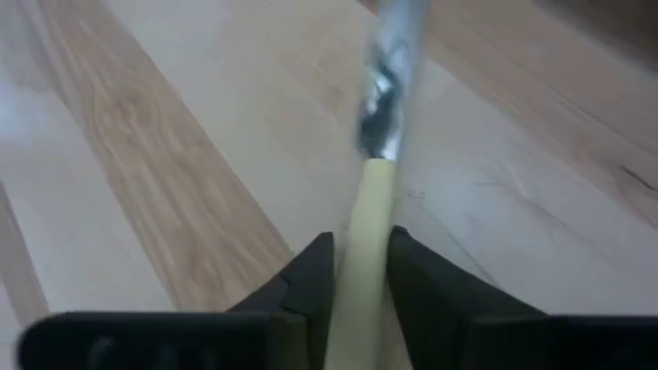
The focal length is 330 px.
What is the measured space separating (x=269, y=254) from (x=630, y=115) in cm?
8.9

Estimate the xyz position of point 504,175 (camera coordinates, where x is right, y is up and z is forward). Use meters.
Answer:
(0.040, 0.003, 0.077)

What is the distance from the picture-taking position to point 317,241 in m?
0.072

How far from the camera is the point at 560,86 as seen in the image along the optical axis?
0.264ft

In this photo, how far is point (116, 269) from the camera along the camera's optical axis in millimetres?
84

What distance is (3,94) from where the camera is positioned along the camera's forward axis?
0.355ft

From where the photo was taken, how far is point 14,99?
0.107 metres

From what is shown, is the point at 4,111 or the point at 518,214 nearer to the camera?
the point at 518,214

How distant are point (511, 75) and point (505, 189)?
30mm

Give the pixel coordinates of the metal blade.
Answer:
[389, 71]

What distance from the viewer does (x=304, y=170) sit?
0.081m

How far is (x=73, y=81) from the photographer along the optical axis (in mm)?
104

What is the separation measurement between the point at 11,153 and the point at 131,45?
0.049 m

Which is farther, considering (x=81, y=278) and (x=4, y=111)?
(x=4, y=111)

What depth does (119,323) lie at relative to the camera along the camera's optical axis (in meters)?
0.035

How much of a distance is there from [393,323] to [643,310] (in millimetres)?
50

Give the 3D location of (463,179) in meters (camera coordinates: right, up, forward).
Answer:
(0.031, 0.002, 0.079)
